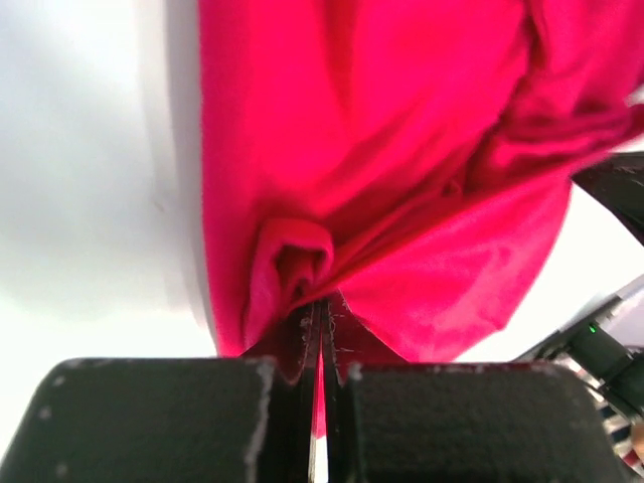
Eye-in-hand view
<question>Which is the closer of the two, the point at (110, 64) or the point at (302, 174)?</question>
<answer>The point at (110, 64).</answer>
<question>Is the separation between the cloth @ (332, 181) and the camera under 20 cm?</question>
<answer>Yes.</answer>
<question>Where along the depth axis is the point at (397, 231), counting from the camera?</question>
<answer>Around 15.0 cm.</answer>
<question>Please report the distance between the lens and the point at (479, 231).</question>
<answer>Around 17.6 cm.</answer>
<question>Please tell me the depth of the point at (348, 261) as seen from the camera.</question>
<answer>Around 14.3 cm.</answer>
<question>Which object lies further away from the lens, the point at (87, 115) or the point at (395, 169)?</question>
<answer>The point at (395, 169).</answer>
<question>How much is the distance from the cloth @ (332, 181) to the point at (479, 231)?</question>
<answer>Around 8.4 cm.</answer>
